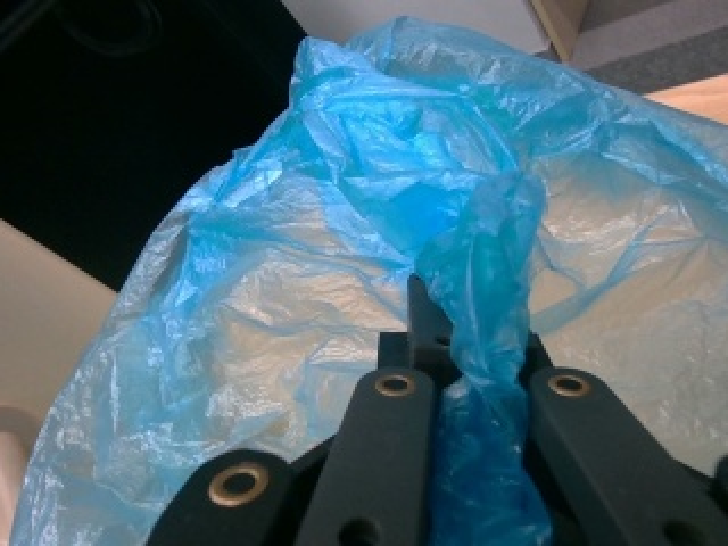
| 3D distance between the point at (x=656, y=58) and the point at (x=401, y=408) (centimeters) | 150 |
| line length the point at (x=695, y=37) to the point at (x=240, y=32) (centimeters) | 124 |
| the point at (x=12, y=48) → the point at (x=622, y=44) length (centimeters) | 155 |
